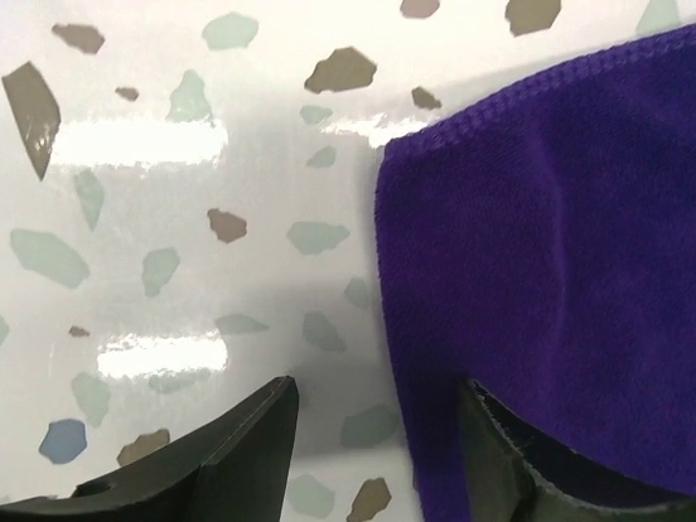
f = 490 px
The forward distance from the fingertips along the gripper's axis to the purple cloth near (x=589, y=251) is 3 centimeters.
Taken left-right from the claw, the purple cloth is located 7 centimeters to the right.
